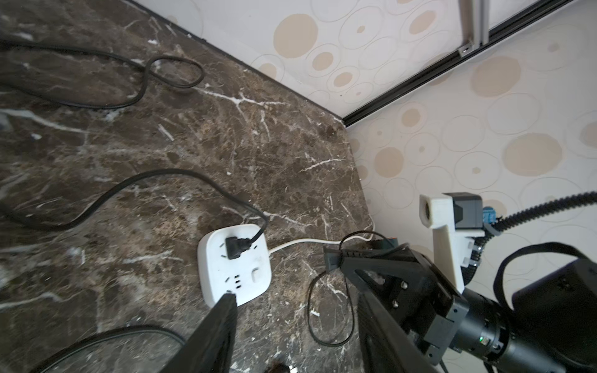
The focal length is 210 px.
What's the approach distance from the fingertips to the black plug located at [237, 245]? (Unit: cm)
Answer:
15.8cm.
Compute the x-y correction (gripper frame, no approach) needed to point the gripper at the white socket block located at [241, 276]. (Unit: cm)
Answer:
Left by 7.4cm; down by 14.4cm.
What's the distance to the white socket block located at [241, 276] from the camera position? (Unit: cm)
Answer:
28.6cm.
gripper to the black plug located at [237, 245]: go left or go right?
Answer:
Left.
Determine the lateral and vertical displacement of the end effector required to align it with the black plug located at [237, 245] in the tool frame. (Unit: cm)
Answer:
Left by 8.0cm; down by 10.8cm.
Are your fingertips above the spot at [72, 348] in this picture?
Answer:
Yes.
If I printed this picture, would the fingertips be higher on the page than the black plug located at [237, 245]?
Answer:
No.
